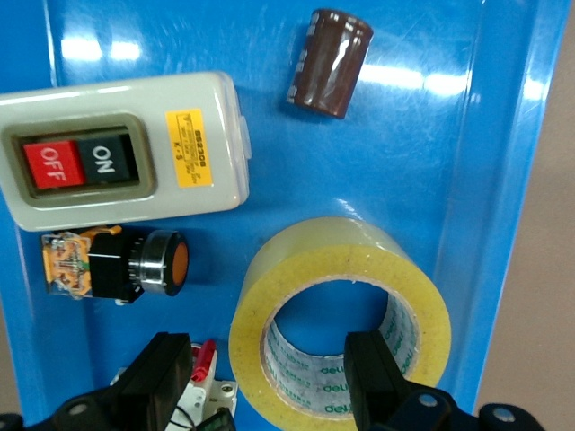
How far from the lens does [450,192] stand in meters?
0.20

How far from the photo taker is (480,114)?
0.18 metres

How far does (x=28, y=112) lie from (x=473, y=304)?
22.5 centimetres

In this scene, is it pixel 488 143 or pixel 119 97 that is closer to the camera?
pixel 119 97

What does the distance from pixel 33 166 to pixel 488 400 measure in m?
0.30

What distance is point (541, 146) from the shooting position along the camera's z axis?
193 millimetres

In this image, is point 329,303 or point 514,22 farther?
point 329,303

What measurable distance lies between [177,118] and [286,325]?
14.2 centimetres

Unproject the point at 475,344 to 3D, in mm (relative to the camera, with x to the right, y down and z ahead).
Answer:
(103, 70, 193)

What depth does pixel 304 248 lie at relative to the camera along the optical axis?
0.16m

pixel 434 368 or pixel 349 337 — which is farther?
pixel 434 368

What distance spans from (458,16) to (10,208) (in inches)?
8.83

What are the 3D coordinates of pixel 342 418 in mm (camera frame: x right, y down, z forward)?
(28, 106, 184)

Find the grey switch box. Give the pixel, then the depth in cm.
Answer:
(120, 147), 13.5 cm

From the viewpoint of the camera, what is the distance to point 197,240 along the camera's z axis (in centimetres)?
20.2

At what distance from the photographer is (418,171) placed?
19.3 centimetres

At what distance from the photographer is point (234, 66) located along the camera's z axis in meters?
0.18

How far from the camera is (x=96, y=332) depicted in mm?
218
